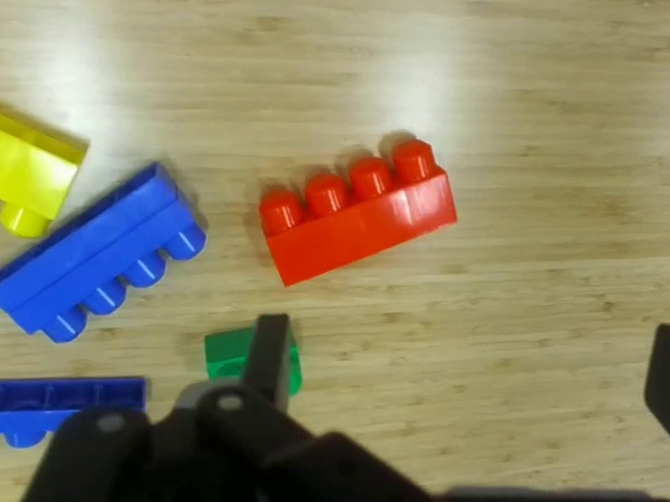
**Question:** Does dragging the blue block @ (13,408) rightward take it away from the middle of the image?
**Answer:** no

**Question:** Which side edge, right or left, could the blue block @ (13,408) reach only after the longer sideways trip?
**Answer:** right

